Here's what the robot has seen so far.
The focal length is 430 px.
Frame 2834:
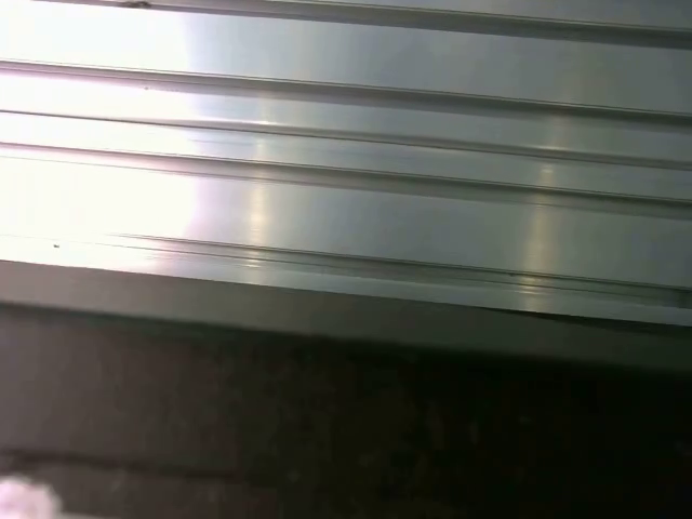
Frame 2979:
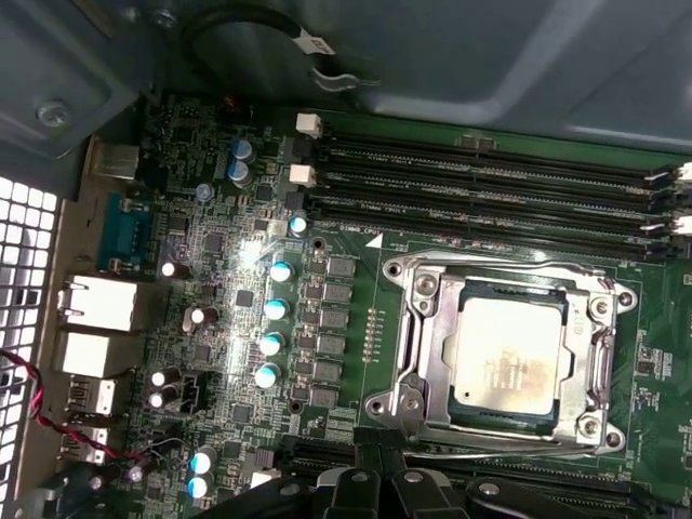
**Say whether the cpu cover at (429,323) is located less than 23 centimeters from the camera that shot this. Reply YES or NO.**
YES

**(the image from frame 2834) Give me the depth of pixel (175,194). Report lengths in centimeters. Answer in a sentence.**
The photo places pixel (175,194) at a depth of 20.7 centimeters.

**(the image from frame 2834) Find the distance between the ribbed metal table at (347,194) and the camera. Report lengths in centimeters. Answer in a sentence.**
The camera depth at the ribbed metal table at (347,194) is 20.4 centimeters.

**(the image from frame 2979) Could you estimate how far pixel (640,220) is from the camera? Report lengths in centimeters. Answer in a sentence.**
The estimated depth of pixel (640,220) from the camera is 17.1 centimeters.

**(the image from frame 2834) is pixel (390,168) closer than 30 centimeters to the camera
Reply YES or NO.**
YES

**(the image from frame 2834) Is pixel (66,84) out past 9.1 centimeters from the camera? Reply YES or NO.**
YES

